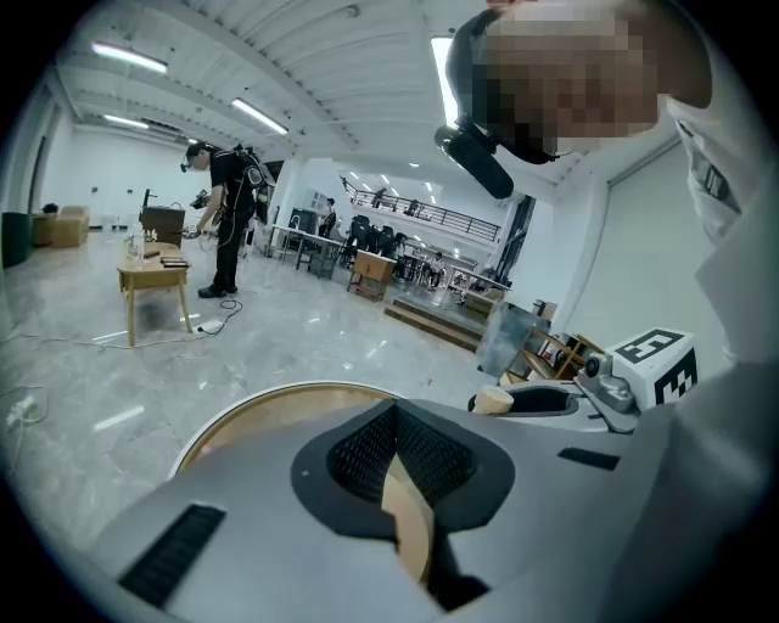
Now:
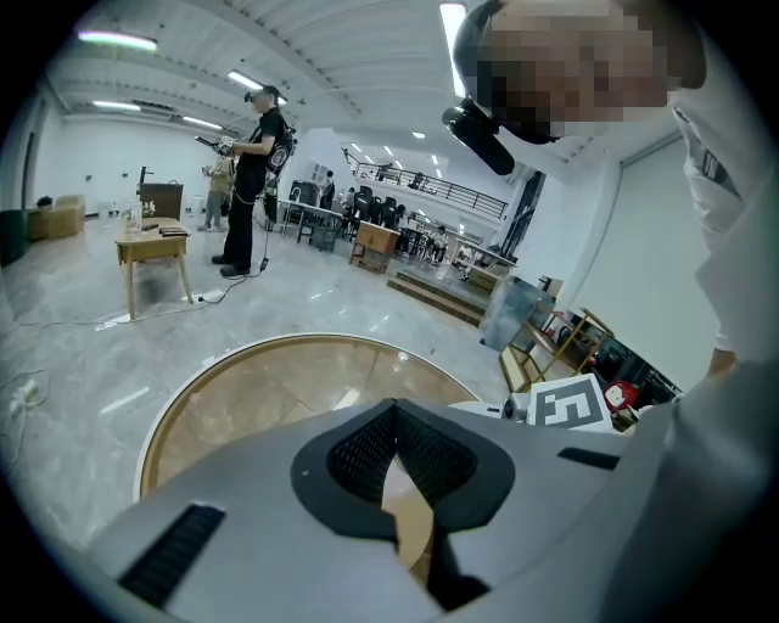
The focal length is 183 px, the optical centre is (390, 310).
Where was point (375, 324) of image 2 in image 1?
[372, 353]
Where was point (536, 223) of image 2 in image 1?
[528, 246]
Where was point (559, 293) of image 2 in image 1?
[553, 317]
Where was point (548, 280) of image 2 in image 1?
[542, 304]
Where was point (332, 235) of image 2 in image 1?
[330, 263]
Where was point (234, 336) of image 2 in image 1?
[232, 369]
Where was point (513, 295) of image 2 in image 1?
[508, 321]
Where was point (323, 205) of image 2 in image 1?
[322, 233]
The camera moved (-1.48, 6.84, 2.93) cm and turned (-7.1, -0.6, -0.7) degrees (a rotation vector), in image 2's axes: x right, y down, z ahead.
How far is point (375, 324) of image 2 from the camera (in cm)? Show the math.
Same point in image 1: (372, 353)
Lens distortion: small
With the camera's turn undone = (372, 353) rotated by (7.1, 0.6, 0.7) degrees = (374, 329)
Shift in y = 329 - 324 = 5 px, too small to triangulate
Depth by eye ≈ 148.5 cm
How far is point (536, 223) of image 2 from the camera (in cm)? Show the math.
Same point in image 1: (528, 246)
Lens distortion: too large to triangulate
Depth by eye ≈ 274.3 cm
